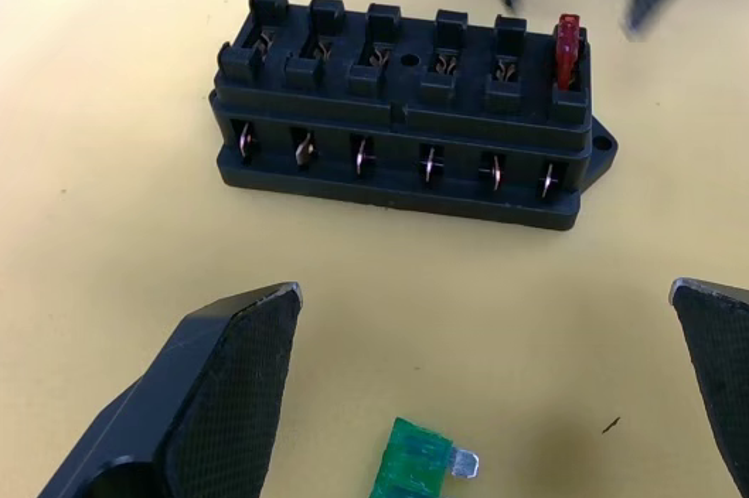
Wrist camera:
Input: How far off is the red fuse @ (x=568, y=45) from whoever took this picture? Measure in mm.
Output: 126 mm
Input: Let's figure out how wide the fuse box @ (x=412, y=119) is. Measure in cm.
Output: 5.0 cm
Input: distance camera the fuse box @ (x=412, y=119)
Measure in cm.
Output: 13.2 cm
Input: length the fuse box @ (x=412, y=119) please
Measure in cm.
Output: 10.1 cm
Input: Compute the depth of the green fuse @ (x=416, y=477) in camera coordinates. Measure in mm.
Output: 105 mm
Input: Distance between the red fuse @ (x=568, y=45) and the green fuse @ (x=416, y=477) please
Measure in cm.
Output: 9.7 cm
